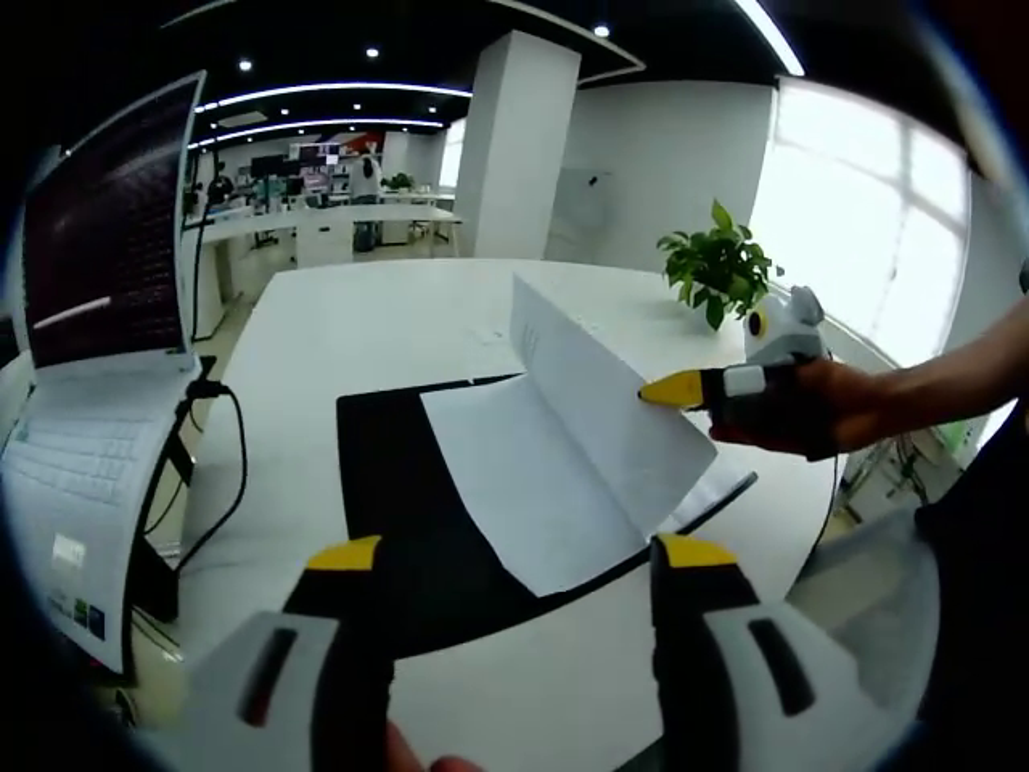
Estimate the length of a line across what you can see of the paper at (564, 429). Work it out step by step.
Real size ≈ 19.4 cm
Endpoints: (479, 527), (623, 363)
Apparent size = sqrt((623 - 479)^2 + (527 - 363)^2) = 218 px
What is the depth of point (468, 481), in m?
0.325
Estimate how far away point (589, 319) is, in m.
0.775
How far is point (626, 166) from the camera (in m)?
2.678
